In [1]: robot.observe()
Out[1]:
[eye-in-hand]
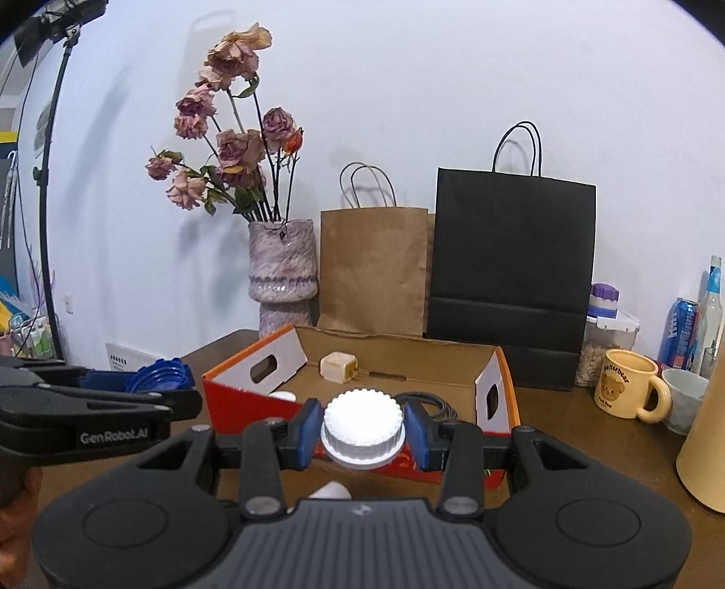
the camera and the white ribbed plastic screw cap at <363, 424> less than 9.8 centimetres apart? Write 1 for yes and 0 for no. 0
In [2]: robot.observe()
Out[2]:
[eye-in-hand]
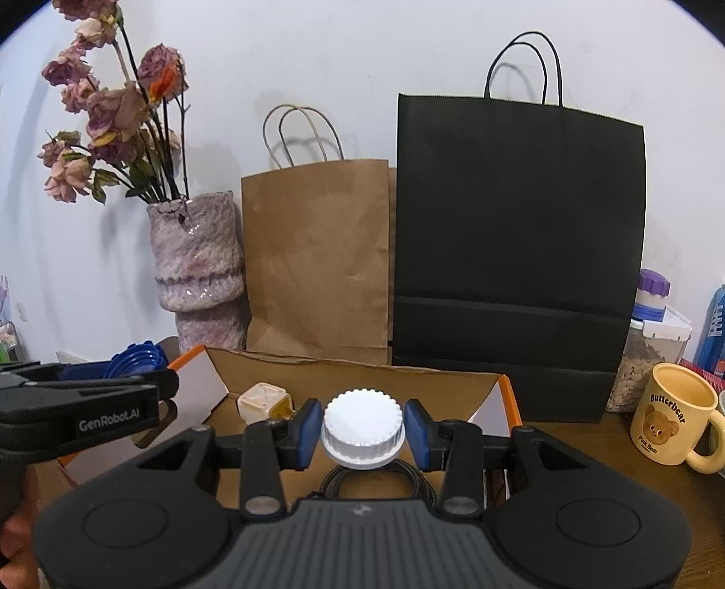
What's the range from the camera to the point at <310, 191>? Maybe 36.4 centimetres.
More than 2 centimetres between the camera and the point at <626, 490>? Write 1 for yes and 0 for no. 1
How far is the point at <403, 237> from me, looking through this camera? Approximately 30.5 centimetres.
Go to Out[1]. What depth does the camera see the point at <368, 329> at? I'd say 59.2 centimetres.
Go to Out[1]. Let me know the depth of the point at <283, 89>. Roughly 58.6 centimetres from the viewpoint.
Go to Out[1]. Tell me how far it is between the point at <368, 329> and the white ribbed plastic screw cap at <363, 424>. My estimate is 45.7 centimetres.
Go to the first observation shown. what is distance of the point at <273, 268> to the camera It's 56.6 centimetres away.
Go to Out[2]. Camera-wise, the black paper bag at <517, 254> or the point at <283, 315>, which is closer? That's the black paper bag at <517, 254>.
